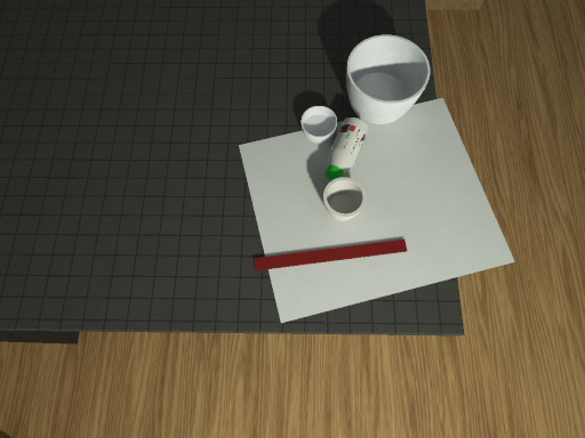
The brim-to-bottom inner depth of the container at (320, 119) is 0.021 m.
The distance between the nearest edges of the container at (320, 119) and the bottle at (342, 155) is 0.007 m.
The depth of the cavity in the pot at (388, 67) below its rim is 0.075 m.
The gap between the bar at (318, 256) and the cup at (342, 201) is 0.041 m.
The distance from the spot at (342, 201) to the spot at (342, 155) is 0.074 m.
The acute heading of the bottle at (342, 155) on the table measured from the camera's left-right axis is 66 degrees.
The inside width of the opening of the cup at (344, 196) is 0.055 m.
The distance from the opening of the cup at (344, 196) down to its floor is 0.042 m.
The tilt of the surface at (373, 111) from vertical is 9 degrees.
